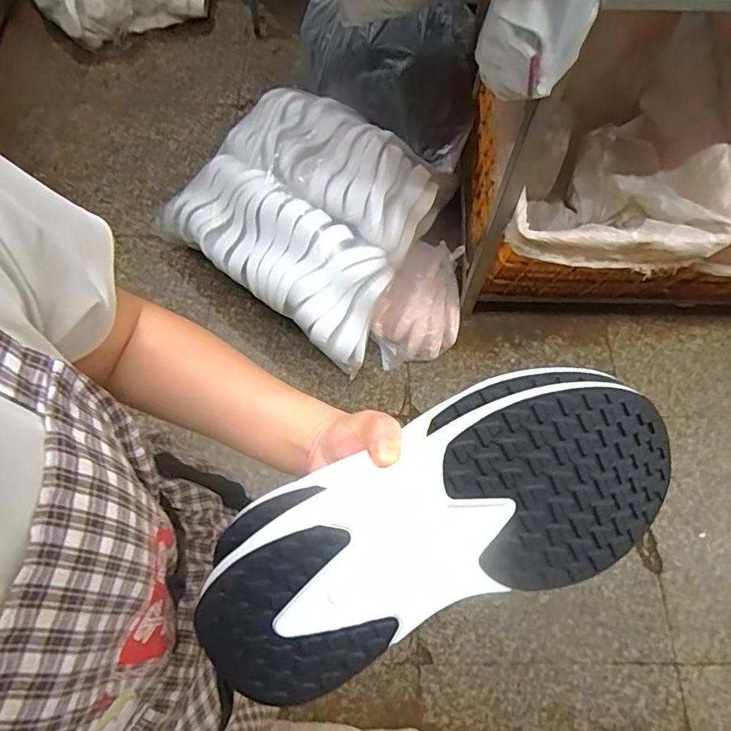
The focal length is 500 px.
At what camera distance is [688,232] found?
106.2cm

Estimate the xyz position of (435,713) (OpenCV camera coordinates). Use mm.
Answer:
(159, 797, 1139)

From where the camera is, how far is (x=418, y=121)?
1.406m

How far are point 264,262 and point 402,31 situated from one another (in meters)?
0.741

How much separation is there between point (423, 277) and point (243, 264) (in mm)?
497

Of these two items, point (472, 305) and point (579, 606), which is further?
point (472, 305)

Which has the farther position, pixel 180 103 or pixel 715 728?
pixel 180 103

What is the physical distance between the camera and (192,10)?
2.097 metres

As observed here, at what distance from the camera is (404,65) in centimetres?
136.9

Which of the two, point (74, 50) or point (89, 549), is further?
point (74, 50)

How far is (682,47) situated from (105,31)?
6.877 ft

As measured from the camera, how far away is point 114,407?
0.275 metres

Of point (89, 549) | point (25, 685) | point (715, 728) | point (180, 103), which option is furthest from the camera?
point (180, 103)

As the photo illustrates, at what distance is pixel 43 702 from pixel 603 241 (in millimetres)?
1126

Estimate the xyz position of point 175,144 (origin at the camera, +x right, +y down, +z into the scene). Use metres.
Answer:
(-0.722, -0.842, 1.889)

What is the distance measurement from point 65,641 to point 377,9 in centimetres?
114.2

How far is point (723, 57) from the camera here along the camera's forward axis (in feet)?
3.872

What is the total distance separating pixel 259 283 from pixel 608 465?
117.4cm

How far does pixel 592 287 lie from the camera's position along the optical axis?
4.545 feet

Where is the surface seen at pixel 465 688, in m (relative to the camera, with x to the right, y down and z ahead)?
(0.235, 0.755, 1.161)

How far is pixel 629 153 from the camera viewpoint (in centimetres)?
133.8

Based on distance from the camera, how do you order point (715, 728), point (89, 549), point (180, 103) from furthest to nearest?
point (180, 103) → point (715, 728) → point (89, 549)

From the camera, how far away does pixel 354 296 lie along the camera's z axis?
128.9 cm
